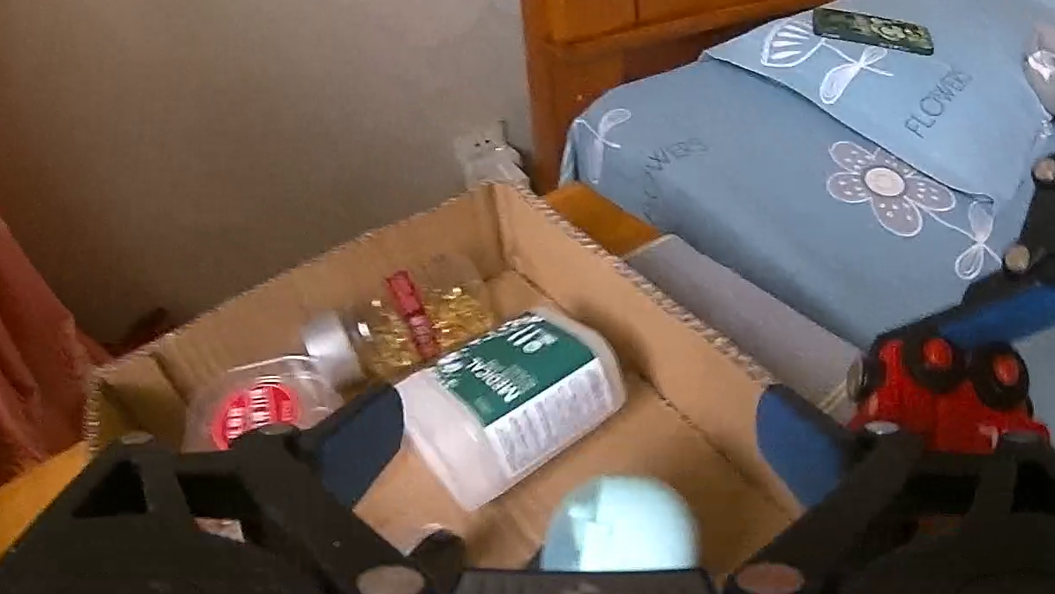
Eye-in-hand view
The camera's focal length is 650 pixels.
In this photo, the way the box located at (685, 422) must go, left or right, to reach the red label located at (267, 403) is left.
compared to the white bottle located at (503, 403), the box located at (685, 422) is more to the right in this shot.
